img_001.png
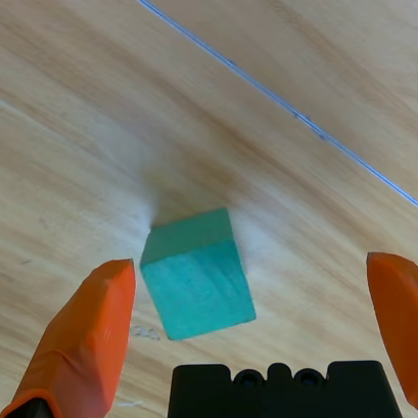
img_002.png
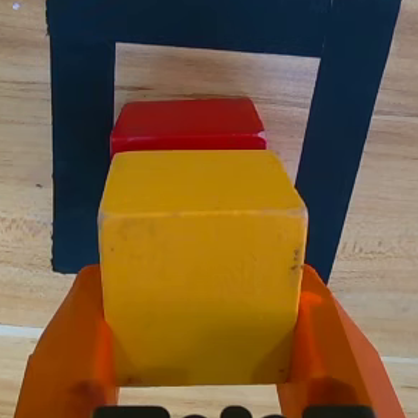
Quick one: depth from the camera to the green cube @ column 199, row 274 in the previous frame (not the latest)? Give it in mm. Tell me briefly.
Roughly 165 millimeters from the viewpoint.
